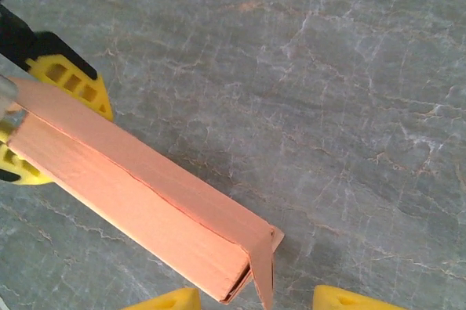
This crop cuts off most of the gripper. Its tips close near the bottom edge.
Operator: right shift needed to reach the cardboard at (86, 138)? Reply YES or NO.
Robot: NO
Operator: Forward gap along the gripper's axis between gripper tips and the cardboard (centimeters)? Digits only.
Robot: 7.1
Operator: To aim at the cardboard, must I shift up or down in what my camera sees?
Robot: up
